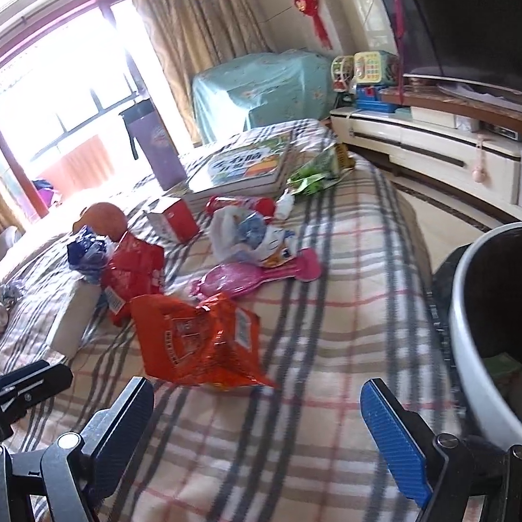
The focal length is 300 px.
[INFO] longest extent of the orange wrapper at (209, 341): 3 inches
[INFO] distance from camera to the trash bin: 7 inches
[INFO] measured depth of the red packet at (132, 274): 10 inches
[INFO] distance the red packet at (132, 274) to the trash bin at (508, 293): 13 inches
